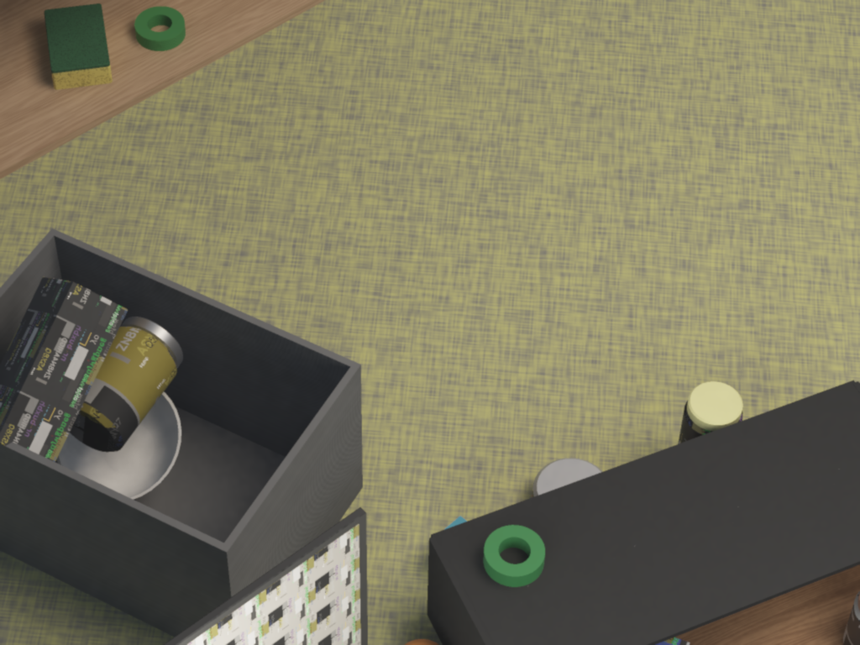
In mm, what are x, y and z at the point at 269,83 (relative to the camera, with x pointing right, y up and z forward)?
(-205, 305, 2800)

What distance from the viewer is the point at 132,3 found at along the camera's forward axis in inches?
113.04

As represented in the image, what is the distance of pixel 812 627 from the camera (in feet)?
7.525

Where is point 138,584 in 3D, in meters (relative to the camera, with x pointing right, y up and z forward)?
(-0.297, -0.267, 2.238)

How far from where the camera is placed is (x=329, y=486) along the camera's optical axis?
230.1 centimetres

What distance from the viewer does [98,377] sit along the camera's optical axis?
7.400 ft

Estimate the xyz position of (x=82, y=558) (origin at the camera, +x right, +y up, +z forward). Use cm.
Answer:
(-35.8, -24.4, 226.2)

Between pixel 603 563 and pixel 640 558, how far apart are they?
0.038 m

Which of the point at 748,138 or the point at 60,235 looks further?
the point at 748,138

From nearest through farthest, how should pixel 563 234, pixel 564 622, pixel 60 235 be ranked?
pixel 564 622 → pixel 60 235 → pixel 563 234

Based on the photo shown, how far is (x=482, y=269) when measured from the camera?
2.609 meters

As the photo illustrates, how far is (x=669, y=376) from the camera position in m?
2.512

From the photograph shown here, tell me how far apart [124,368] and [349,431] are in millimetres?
242

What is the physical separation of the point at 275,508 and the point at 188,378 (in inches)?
11.52

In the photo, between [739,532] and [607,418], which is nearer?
[739,532]

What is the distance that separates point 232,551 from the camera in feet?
6.907

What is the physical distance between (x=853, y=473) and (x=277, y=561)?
59.8 cm

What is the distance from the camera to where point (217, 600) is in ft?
7.140

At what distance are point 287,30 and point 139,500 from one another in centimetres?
75.5

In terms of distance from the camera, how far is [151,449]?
2.366 meters

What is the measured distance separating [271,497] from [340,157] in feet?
2.252

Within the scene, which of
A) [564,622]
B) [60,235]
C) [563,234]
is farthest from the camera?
[563,234]

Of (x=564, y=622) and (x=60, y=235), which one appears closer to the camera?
(x=564, y=622)
